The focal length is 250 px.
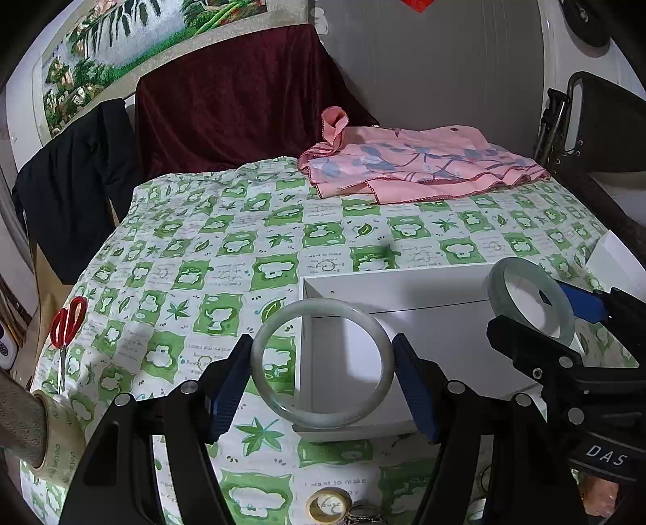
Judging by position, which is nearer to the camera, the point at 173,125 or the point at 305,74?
the point at 305,74

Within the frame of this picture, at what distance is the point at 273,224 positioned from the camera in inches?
11.21

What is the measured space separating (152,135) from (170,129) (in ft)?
0.174

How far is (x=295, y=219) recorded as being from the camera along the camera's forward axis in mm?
285

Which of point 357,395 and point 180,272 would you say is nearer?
point 357,395

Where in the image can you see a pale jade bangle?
(263,343)

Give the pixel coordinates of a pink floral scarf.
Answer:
(404, 170)

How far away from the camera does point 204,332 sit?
0.183 m

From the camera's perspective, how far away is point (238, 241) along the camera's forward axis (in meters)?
0.267

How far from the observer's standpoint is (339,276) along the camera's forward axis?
0.155 m

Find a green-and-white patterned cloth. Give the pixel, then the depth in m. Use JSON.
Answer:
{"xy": [242, 242], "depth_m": 0.264}

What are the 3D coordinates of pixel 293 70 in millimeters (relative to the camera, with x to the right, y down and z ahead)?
(-56, -370, 336)

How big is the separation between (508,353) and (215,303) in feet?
0.710

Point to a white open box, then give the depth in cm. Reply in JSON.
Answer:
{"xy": [404, 283], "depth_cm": 16.1}

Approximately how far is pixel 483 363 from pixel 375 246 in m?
0.148

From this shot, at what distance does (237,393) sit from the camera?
8.6cm

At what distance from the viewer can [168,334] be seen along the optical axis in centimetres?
18.2

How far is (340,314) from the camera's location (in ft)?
0.417

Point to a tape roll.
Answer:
(328, 505)

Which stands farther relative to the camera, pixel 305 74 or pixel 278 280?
pixel 305 74

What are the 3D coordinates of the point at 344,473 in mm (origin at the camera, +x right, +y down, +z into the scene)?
(11, 112, 108)

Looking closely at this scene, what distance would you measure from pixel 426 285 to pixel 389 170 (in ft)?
0.795
